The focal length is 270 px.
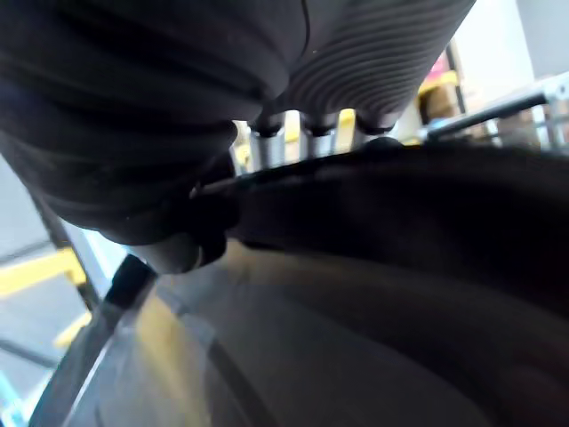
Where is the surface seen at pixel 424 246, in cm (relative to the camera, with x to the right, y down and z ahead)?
(3.5, 0.5, 6.3)

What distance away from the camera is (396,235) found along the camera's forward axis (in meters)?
0.067

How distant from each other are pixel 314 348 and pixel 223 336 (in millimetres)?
52

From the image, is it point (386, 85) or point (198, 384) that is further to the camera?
point (198, 384)

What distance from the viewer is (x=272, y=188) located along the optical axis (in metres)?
0.075

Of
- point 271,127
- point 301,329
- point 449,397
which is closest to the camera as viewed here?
point 449,397

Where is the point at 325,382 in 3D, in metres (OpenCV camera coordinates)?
(0.011, 0.036, 0.061)

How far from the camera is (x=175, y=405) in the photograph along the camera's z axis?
112 millimetres

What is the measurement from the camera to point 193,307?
0.405ft

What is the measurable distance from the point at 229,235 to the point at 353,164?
0.039m

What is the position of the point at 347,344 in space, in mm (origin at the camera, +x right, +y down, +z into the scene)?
(16, 28, 62)

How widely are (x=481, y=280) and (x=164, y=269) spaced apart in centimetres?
7.3

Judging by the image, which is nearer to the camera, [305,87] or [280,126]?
[305,87]

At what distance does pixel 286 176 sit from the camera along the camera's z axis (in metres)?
0.076

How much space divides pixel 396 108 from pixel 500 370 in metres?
0.076

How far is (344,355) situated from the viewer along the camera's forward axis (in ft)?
0.199

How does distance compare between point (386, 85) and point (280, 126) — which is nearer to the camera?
point (386, 85)

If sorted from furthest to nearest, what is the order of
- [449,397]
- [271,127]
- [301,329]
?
[271,127] → [301,329] → [449,397]

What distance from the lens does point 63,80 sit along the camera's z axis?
4.4 cm

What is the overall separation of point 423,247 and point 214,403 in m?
0.093

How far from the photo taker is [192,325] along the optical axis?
120 mm

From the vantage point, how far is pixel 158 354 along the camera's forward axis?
0.128 m
